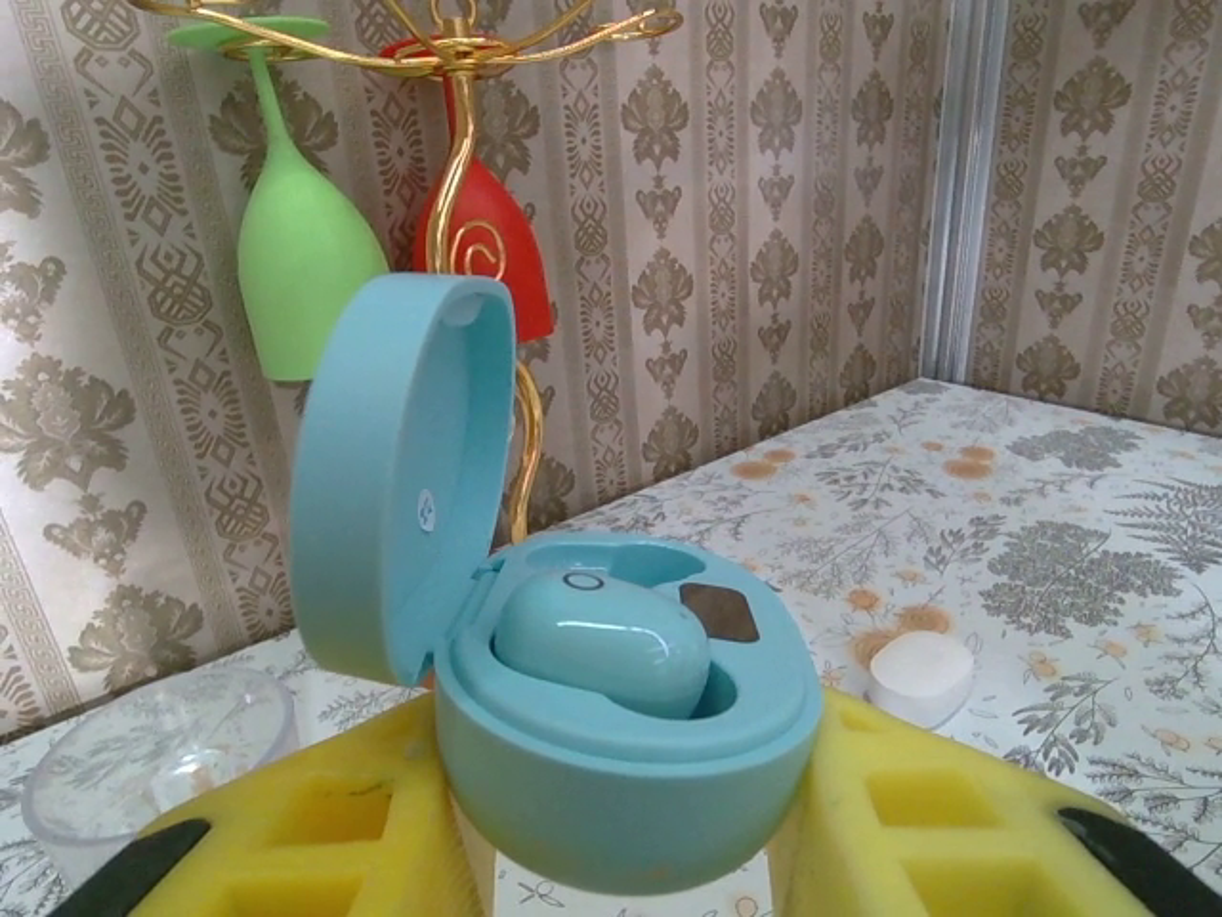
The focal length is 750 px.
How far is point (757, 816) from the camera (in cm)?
6.5
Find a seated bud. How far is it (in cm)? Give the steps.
Pixel: (596, 640)
Endpoints: (505, 602), (708, 670)
Apparent size = sqrt((708 - 505)**2 + (670 - 602)**2) = 214 px
Physical size ~ 2.0 cm
Depth = focal length * physical size / apparent size = 750 * 2.0 / 214 = 7.0 cm
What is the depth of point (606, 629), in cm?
6.8
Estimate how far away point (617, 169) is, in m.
0.56
